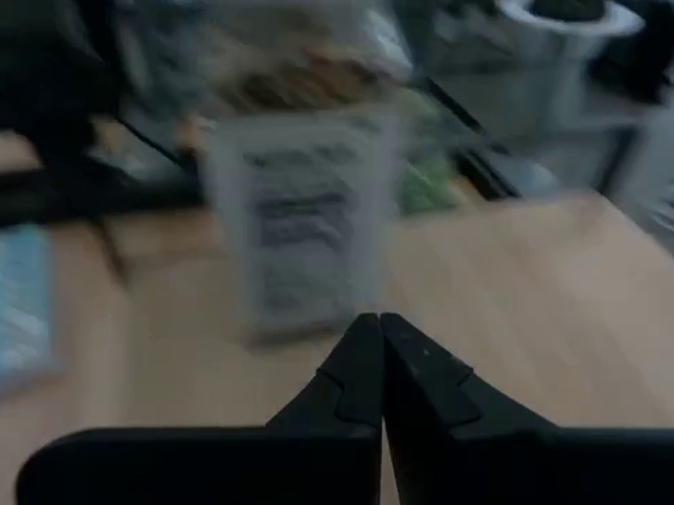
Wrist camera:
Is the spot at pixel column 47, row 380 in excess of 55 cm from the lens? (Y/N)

N

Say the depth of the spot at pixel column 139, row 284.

35.1 cm

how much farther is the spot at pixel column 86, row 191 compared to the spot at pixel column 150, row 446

35.3 cm

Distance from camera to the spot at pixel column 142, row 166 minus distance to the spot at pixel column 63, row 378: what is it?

13.5 cm

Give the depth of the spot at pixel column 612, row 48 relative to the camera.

249.4 cm

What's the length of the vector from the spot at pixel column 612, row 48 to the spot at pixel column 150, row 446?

311.0 cm

